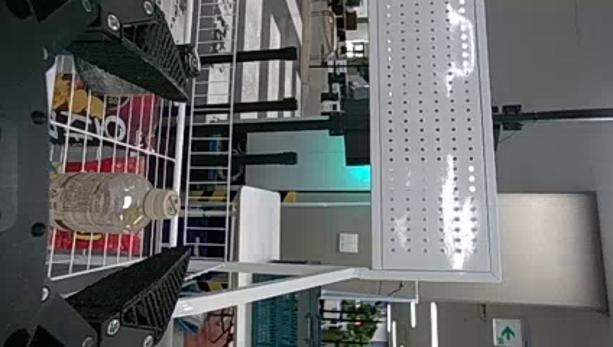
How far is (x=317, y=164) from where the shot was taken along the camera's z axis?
89.84 inches

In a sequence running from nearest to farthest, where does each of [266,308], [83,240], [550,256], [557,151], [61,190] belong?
1. [61,190]
2. [83,240]
3. [266,308]
4. [550,256]
5. [557,151]

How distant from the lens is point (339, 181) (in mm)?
2233

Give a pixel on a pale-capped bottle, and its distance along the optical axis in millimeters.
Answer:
(101,203), 290 millimeters

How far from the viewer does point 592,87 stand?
81.67 inches

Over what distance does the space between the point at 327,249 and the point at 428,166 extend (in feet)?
5.658

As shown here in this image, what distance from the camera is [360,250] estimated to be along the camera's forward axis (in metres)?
2.094

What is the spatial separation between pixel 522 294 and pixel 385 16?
2.067 metres

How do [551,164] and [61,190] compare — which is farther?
[551,164]

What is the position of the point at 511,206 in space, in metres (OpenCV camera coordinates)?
(1.276, 0.216, 1.989)

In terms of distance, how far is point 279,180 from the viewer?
230.3cm

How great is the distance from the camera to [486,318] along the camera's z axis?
7.450 feet

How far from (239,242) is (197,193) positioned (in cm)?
124.6

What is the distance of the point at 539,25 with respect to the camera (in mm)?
2620

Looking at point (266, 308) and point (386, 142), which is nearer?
point (386, 142)

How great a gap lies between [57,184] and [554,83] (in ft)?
10.052

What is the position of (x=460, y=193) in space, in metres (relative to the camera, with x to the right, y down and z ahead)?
(0.231, 0.032, 0.484)

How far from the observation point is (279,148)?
7.795ft
